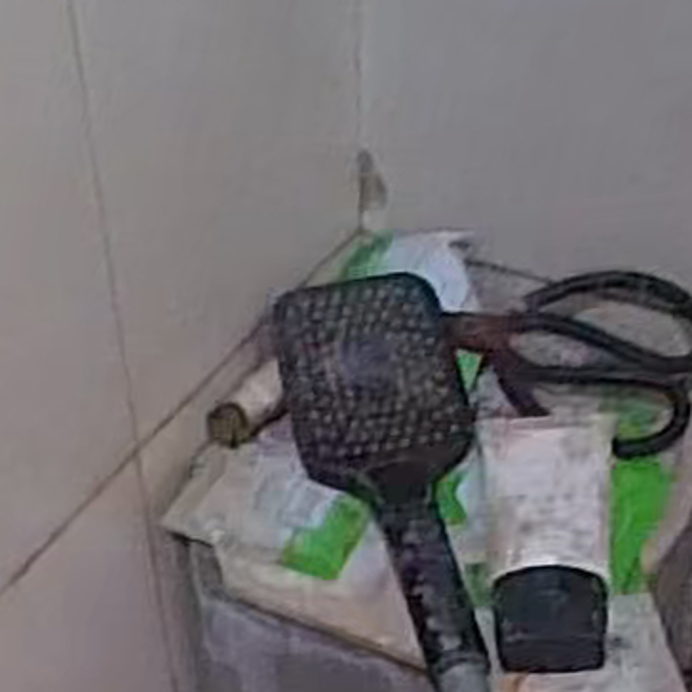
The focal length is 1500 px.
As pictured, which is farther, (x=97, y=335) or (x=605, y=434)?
(x=605, y=434)

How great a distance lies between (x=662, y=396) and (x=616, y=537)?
0.369 feet

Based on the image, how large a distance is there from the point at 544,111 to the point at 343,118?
11.2cm

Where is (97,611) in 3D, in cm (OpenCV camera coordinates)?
(-13.2, 14.1, 78.5)

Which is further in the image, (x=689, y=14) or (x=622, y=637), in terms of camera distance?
(x=689, y=14)

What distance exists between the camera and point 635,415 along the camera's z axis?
836mm

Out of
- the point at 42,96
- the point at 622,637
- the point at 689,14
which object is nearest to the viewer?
the point at 42,96

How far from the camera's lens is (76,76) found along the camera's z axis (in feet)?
2.14

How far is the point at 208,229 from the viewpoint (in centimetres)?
78.0

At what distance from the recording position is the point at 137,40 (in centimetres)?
68.5

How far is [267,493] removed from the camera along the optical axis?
2.602ft

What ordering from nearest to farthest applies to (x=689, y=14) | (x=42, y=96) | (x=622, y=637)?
(x=42, y=96) < (x=622, y=637) < (x=689, y=14)

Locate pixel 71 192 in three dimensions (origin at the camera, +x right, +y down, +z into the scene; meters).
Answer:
(-0.123, -0.069, 0.672)

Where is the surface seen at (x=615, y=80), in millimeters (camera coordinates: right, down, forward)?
(142, -141, 831)

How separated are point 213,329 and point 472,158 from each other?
0.627 ft

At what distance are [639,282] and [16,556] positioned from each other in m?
0.37

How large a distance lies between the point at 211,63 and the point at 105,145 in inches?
3.16

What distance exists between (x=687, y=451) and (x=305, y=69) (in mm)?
290

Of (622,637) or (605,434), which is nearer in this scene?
(622,637)

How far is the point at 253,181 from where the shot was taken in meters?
0.80

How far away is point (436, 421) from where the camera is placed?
793mm

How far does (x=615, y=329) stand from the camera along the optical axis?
0.85 m

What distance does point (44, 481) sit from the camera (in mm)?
713
